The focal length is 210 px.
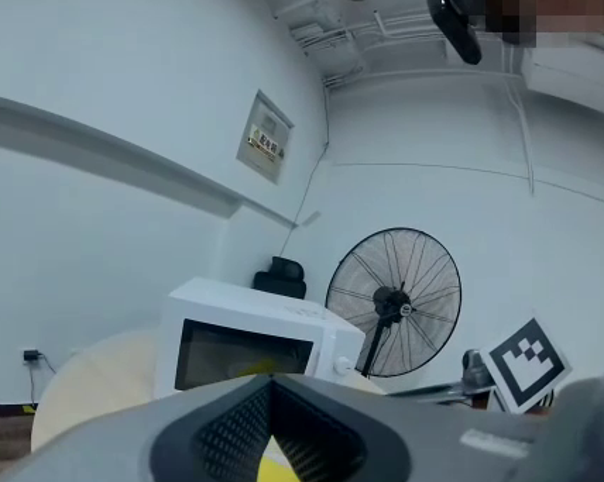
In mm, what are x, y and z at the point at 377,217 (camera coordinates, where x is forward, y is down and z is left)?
(1678, -188, -591)

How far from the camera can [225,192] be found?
133.2 cm

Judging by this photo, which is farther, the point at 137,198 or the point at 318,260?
the point at 318,260

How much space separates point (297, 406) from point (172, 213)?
50.22 inches

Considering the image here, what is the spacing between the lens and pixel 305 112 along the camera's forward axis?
1811 mm

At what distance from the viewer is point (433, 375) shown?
3.936ft

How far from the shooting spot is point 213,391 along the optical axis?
2.98 inches

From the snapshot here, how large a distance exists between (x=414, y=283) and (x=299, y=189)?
4.019ft

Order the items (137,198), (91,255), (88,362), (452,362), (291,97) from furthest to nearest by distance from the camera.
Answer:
(291,97), (452,362), (137,198), (91,255), (88,362)

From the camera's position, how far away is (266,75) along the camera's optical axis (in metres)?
1.370

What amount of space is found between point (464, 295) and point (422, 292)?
21.16 inches

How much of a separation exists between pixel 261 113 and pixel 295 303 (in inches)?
56.10

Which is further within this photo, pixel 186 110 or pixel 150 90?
pixel 186 110

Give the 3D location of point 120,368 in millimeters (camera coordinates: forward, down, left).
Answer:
(356, 313, 450)

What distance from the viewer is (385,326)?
1070mm

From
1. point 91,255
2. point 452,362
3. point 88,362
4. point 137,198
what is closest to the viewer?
point 88,362

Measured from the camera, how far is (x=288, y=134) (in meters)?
1.711

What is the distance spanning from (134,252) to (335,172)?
5.591ft

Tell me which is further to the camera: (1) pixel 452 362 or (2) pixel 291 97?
(2) pixel 291 97

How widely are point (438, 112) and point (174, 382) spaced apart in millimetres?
2362

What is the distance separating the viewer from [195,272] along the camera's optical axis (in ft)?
4.113

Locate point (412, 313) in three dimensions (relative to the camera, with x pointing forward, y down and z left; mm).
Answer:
(1034, 360, -588)

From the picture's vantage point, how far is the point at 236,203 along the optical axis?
56.93 inches
